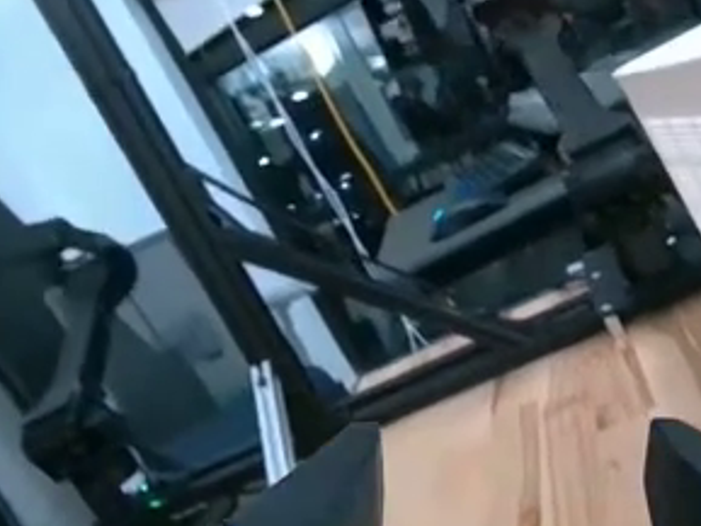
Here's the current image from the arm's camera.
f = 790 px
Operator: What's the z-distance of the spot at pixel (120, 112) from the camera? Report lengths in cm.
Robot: 73.3 cm.
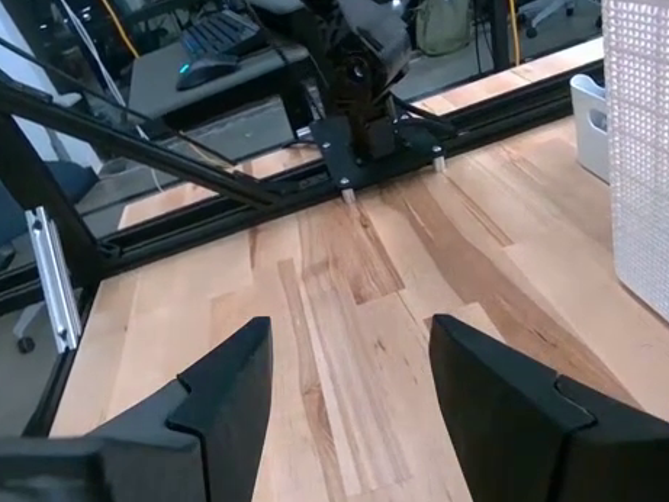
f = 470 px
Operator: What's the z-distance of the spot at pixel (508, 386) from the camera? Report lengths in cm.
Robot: 7.1 cm.
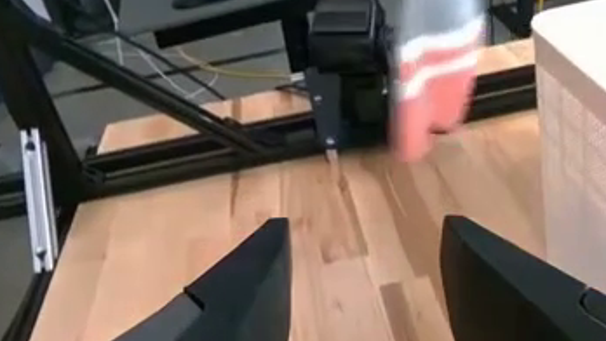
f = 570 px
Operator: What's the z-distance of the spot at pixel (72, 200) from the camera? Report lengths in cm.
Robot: 67.3 cm.
